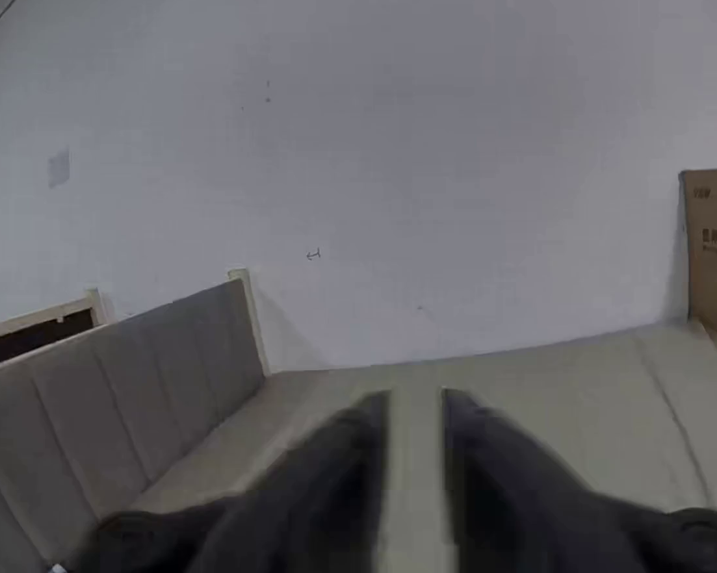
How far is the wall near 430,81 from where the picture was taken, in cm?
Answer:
Approx. 98.6 cm
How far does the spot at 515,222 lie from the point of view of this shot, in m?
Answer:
Approx. 1.025 m
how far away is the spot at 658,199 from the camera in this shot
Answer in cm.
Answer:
Approx. 88.9 cm
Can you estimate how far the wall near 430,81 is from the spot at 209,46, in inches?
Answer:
Approx. 34.1 in
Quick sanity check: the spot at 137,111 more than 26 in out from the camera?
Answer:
Yes
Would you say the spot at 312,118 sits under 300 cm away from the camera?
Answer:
Yes
